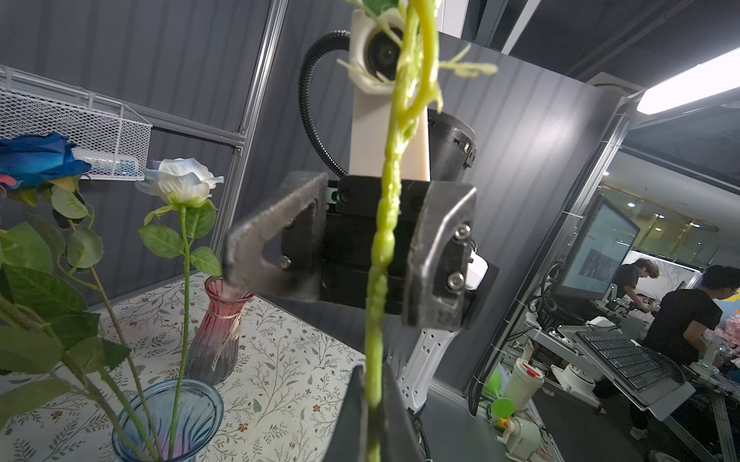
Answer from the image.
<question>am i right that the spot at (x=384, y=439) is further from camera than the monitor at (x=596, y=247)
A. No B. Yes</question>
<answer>A. No</answer>
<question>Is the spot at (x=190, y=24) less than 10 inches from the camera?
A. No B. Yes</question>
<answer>A. No</answer>
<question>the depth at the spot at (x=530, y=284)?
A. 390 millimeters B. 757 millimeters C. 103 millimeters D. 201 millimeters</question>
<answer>B. 757 millimeters</answer>
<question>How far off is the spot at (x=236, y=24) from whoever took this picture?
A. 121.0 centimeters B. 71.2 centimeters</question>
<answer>B. 71.2 centimeters</answer>
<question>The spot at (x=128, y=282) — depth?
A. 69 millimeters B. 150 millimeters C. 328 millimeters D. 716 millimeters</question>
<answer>D. 716 millimeters</answer>
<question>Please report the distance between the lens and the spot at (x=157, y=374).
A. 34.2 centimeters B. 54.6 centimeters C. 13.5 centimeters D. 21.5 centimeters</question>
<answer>B. 54.6 centimeters</answer>
